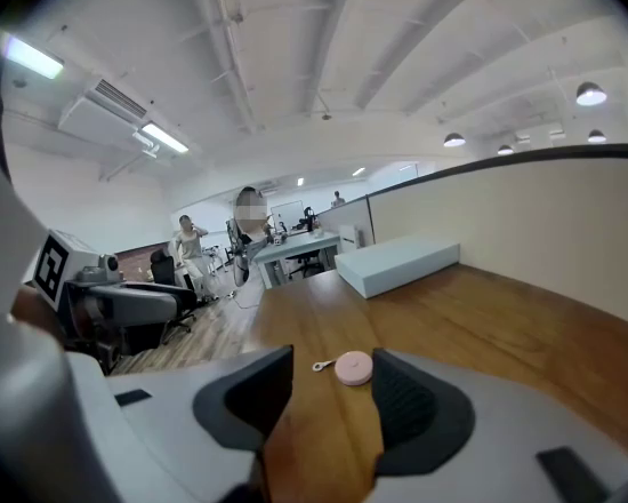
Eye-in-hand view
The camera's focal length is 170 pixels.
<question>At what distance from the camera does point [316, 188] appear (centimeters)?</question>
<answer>Estimated at 488.8 cm.</answer>
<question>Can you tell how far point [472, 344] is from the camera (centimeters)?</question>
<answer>Estimated at 16.2 cm.</answer>
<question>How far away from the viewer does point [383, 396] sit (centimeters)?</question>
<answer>Somewhere near 6.9 cm.</answer>
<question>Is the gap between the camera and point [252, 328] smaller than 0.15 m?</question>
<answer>No.</answer>
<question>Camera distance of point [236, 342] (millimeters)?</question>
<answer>Estimated at 1527 mm.</answer>
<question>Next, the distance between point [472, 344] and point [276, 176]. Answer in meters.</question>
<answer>Around 4.363 m, point to point.</answer>
